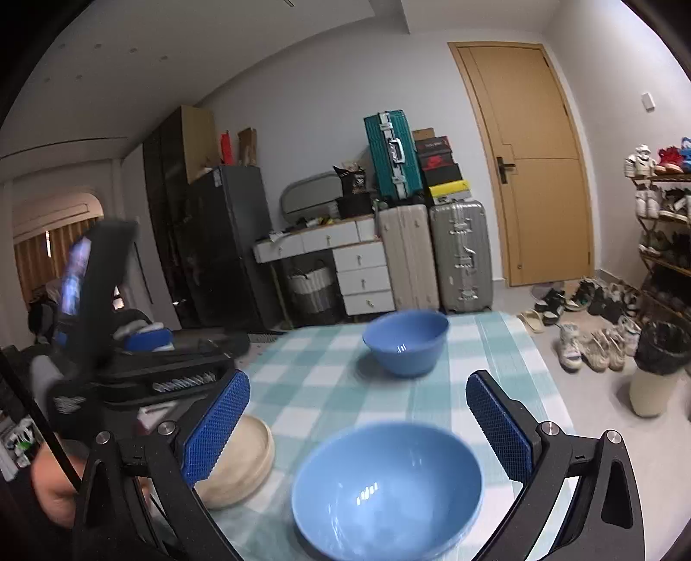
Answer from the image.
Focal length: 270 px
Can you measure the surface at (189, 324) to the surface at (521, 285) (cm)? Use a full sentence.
The surface at (521, 285) lies at a distance from the surface at (189, 324) of about 332cm.
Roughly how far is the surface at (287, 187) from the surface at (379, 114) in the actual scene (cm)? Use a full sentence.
The 3D distance between the surface at (287, 187) and the surface at (379, 114) comes to 105cm.
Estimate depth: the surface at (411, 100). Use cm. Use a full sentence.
The distance from the camera to the surface at (411, 100) is 163cm.
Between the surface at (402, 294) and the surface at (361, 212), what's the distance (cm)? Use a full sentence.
A straight line from the surface at (402, 294) to the surface at (361, 212) would be 60cm long.
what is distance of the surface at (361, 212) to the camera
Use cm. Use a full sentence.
The distance between the lens and the surface at (361, 212) is 167cm.
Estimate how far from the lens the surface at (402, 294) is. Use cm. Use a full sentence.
The picture puts the surface at (402, 294) at a depth of 171cm.
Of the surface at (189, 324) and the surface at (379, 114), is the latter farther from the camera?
no
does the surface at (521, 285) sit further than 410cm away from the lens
no
